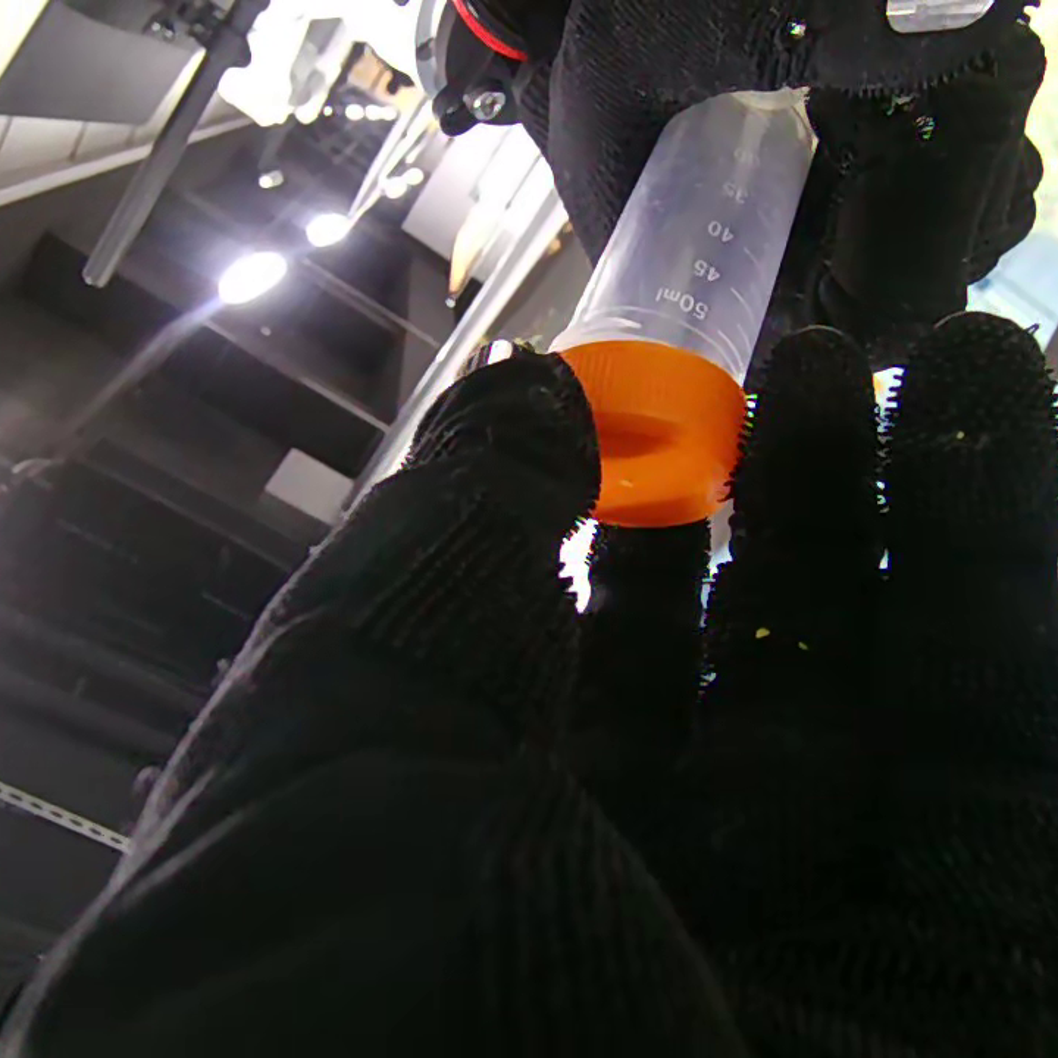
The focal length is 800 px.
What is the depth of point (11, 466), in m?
3.372
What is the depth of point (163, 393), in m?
4.360
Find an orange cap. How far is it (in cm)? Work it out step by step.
Position in the image: (663, 394)
Opposite edges: (646, 343), (684, 524)
Apparent span = √((684 - 646)² + (524 - 343)²) = 185 px
Real span ≈ 3.0 cm
Distance = focal length · real span / apparent span = 800 · 3.0 / 185 = 13.0 cm
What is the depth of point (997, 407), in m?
0.100
